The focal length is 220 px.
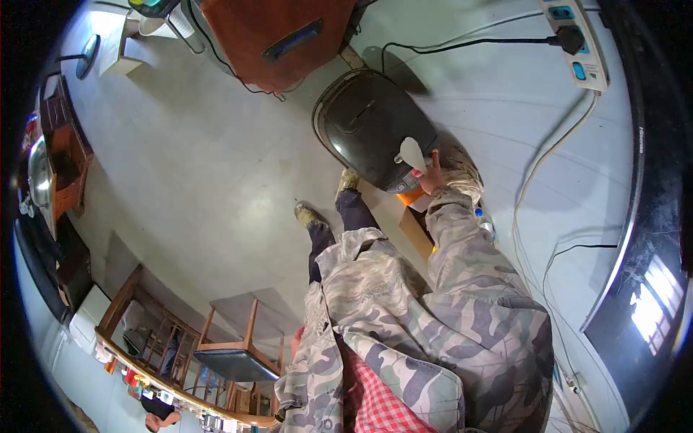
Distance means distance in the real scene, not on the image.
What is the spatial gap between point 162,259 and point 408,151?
5.460ft

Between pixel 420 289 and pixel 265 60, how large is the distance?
0.61 meters

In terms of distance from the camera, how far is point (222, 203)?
0.96 meters

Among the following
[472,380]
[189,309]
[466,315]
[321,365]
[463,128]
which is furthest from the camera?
[189,309]

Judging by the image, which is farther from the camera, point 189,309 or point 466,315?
point 189,309

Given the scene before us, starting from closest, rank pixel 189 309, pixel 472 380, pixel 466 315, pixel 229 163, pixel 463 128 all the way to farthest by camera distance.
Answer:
1. pixel 472 380
2. pixel 466 315
3. pixel 463 128
4. pixel 229 163
5. pixel 189 309

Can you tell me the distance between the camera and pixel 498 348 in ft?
0.51

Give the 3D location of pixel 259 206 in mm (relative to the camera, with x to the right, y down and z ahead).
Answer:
(-483, -71, 1047)

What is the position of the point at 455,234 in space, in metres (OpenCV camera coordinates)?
(0.178, 0.024, 0.370)

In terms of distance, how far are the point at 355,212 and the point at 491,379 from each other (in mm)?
760

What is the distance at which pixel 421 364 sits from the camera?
6.50 inches

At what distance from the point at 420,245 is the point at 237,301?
4.508ft

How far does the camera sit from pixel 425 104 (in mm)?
664

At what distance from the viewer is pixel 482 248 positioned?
0.28 metres

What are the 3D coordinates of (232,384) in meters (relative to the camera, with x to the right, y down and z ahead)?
(-0.899, 1.190, 1.100)

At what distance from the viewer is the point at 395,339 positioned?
0.25 meters

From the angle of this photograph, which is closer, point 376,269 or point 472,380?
point 472,380

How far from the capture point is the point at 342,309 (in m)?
0.37

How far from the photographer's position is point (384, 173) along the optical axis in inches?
23.80

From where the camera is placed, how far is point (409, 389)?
0.15 metres

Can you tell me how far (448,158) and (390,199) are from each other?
0.49 m

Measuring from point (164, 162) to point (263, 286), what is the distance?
3.162 feet

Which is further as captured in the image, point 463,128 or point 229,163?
point 229,163
